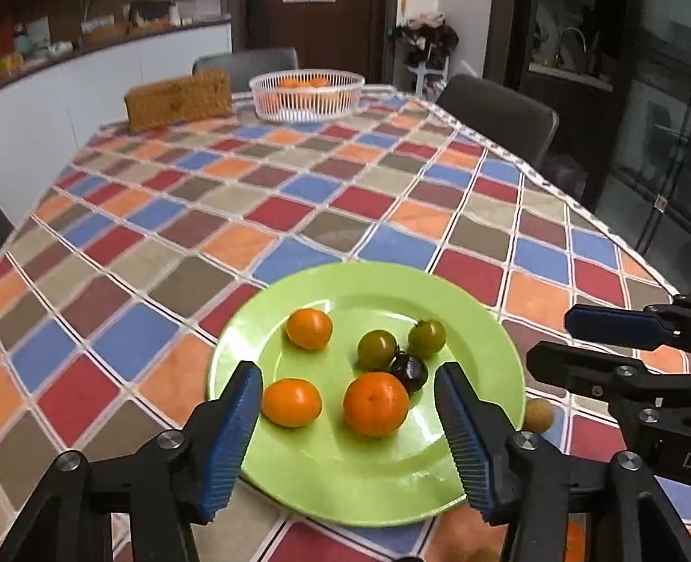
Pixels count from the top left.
Compared with the checkered cloth near (208, 203), is the point at (636, 342) farther from the camera? Answer: no
How far off is the point at (440, 452) from whoever took this picture? No need to be exact. Answer: 21 cm
Is it more than 100 cm from the camera to the point at (575, 77)? Answer: yes
